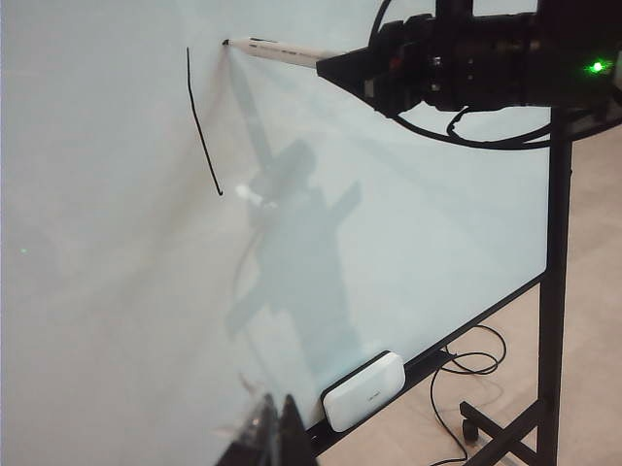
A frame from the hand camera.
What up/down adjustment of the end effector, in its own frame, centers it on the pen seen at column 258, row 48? The gripper should go 3.2 cm up.
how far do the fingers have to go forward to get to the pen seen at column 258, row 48 Around 37.0 cm to go.
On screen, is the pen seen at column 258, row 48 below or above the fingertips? The pen seen at column 258, row 48 appears above the fingertips in the image.
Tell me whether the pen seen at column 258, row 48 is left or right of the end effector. The answer is left.
